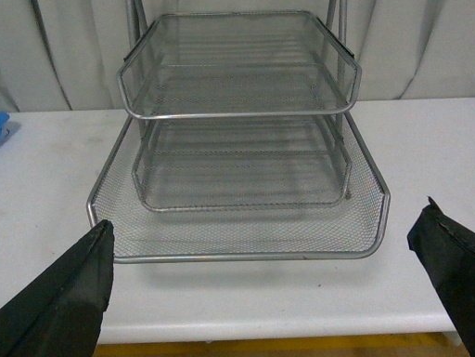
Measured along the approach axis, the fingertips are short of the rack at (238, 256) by 14 cm.
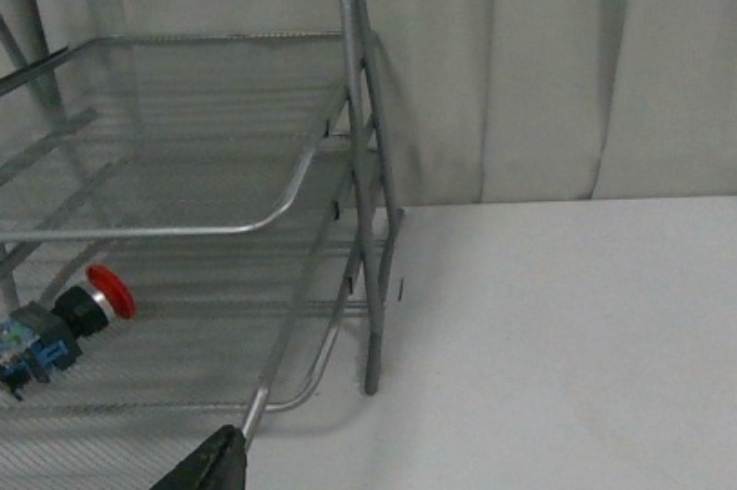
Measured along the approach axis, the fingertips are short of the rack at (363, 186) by 38 cm.
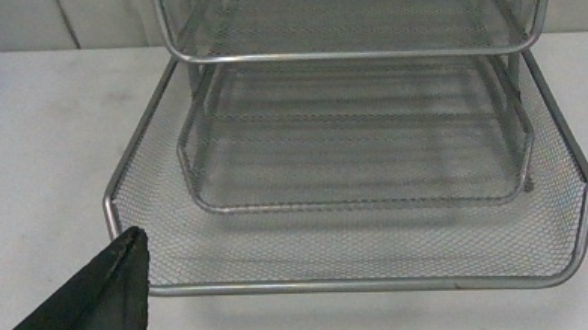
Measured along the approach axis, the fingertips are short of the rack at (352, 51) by 25 cm.
